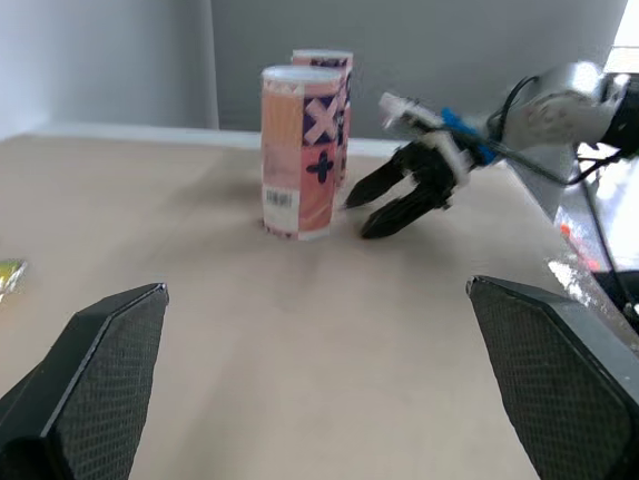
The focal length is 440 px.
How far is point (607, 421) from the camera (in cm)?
6.0
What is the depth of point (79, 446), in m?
0.061
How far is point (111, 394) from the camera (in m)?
0.071
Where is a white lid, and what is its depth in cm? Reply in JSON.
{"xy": [286, 74], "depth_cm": 38.2}
